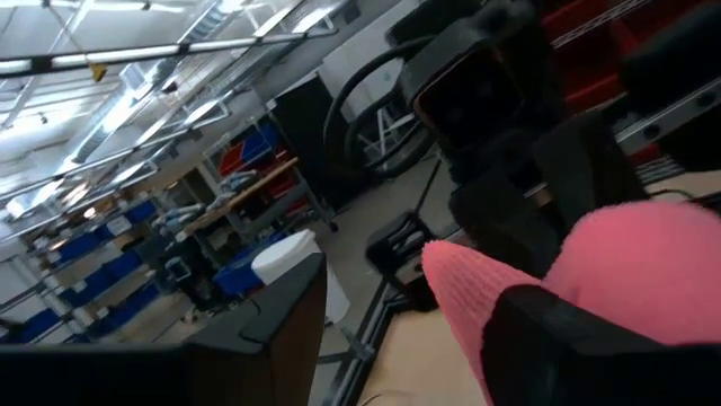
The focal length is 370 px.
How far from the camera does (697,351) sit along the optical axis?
4.0cm

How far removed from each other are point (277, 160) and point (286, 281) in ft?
15.013

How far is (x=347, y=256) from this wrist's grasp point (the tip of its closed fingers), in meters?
3.249

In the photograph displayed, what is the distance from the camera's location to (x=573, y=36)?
1443 millimetres

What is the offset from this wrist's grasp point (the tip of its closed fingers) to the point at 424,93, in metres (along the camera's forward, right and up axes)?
(0.059, 0.018, 0.071)

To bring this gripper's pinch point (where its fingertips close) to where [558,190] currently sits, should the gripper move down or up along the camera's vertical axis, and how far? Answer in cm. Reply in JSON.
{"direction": "up", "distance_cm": 2.5}

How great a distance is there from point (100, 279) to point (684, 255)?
4724mm

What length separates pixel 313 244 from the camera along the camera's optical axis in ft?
7.800

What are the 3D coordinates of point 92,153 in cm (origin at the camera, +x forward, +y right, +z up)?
(468.8, -350.5, 67.9)

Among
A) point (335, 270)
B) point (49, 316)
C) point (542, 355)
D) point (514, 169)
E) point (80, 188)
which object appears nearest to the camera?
point (542, 355)

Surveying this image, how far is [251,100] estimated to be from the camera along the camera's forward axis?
533.8 centimetres

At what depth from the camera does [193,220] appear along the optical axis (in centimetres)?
368.3

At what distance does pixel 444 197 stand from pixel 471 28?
10.405ft

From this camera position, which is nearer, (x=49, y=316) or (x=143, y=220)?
(x=49, y=316)

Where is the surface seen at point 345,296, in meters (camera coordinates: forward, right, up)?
(2.497, -0.119, -0.614)

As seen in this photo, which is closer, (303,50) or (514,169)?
(514,169)

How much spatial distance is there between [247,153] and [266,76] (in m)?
1.389

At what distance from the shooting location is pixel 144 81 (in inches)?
166.24

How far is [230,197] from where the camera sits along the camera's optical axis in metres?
3.513

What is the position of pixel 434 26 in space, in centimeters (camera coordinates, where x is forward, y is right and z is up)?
(21.9, 4.3, 10.8)

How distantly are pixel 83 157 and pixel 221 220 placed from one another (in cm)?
249.8

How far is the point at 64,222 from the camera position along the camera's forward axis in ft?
14.781

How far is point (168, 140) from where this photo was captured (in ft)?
16.790

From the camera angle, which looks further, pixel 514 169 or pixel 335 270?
pixel 335 270

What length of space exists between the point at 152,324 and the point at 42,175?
2.339m

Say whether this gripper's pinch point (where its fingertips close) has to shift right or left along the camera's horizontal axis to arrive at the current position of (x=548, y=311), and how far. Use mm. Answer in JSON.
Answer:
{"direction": "right", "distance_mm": 25}

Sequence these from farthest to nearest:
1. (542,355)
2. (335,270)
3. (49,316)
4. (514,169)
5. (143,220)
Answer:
(143,220)
(49,316)
(335,270)
(514,169)
(542,355)
